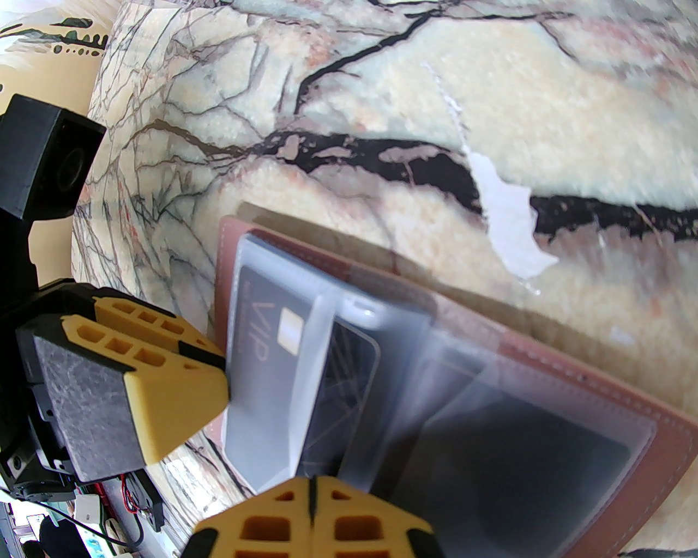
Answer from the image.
Along the viewing direction, how far away is the white scuff near <512, 229> in cm?
=> 6.9 cm.
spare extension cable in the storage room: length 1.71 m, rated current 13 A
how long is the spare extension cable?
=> 1.71 m
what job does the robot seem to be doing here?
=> handling a card holder
Range to the spot at pixel <170, 22> in cm?
=> 18.4 cm.
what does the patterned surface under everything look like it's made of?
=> veined marble or marble-look material
What's the additional depth of the spot at pixel <257, 66> compared with the spot at pixel <519, 281> in cm?
=> 5.4 cm.
What's the distance from my viewpoint to the spot at pixel <540, 129> in cm?
=> 6.1 cm.
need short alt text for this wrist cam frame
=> Yellow-fingered grippers over an open card wallet
